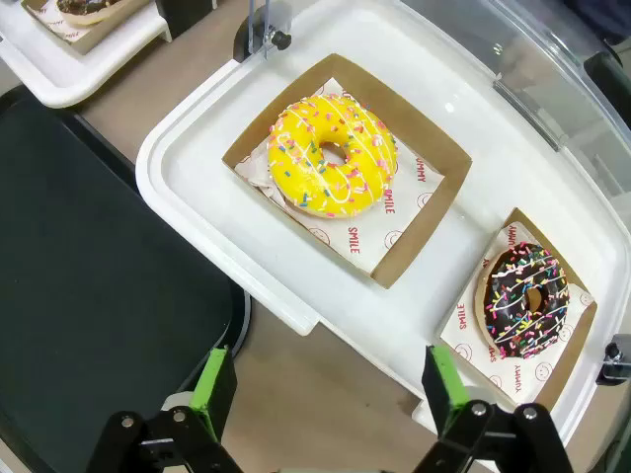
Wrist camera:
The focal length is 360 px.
Can you tell how far the spot at pixel (409, 261) is from the camera, in millimeters?
242 mm

Need depth of the yellow donut at (334, 157) from the camera. Use millimeters.
258 mm

What's the distance to the spot at pixel (184, 339) from the camera position, in millimeters?
236 mm

distance from camera to the spot at pixel (26, 368), in millimeters?
209 mm

I'd like the distance from the camera to the spot at pixel (39, 117). Use millimeters.
247 mm

Let me know the depth of the spot at pixel (18, 239). Use millimeters.
227 mm

